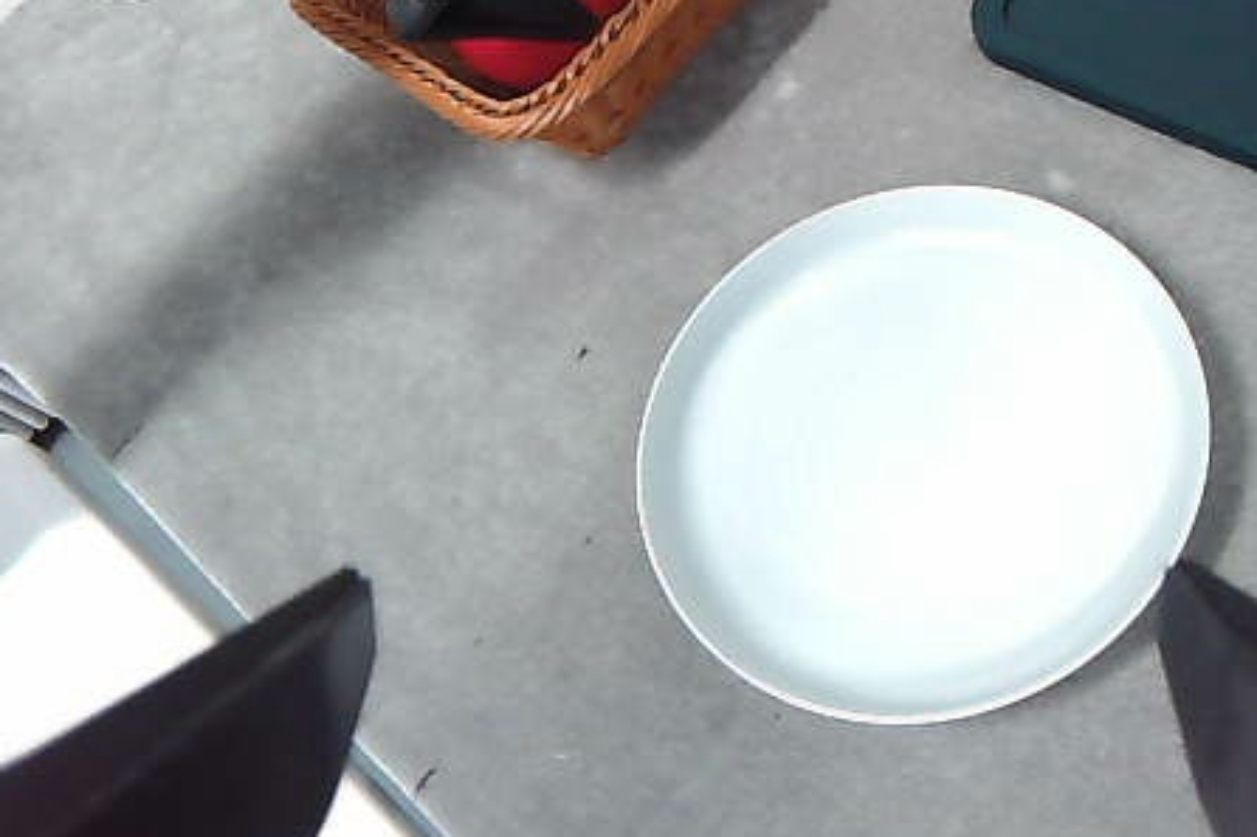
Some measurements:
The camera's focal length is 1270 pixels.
Estimate the distance from the camera to the plate near x=923, y=446. Tell me briefly. Answer: That's 41.7 centimeters.
What's the actual width across the plate near x=923, y=446? Tell me briefly. Answer: Something like 18.4 centimeters.
